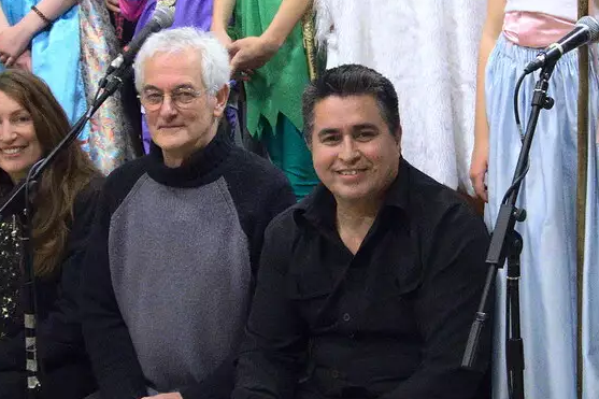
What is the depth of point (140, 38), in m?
3.62
